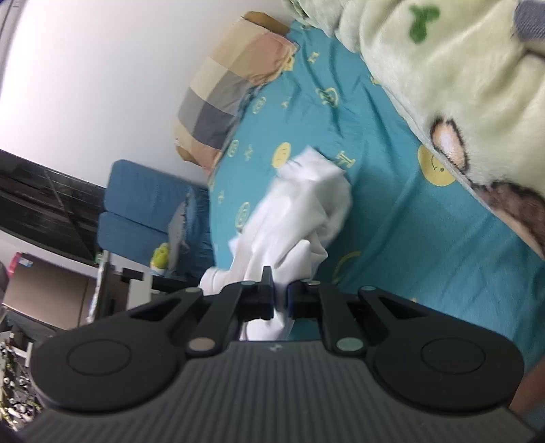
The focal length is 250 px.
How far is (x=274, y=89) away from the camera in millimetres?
833

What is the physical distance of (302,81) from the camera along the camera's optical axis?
68.2 centimetres

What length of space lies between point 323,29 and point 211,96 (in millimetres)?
710

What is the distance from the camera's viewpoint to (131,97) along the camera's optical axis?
111.1 cm

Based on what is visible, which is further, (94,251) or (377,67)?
(94,251)

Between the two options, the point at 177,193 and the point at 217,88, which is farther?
the point at 177,193

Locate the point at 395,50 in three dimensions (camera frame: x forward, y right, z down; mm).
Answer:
(188, 113, -154)

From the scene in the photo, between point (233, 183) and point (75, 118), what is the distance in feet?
3.740

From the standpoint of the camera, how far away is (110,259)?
174.3 cm

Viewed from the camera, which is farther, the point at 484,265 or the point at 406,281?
the point at 406,281

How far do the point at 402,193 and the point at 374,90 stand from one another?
0.740ft

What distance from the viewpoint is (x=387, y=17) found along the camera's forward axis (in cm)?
18.4

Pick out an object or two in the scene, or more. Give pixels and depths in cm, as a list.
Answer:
- pale green fleece blanket (442, 74): 14.1 cm
- blue chair (143, 211): 144.9 cm

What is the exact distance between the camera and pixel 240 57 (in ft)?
3.031

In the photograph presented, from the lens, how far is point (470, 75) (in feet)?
0.384

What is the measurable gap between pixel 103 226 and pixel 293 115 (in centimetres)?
146.5

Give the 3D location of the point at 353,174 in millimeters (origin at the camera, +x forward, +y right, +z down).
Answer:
(390, 122, -60)

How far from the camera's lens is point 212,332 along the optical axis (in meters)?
0.062
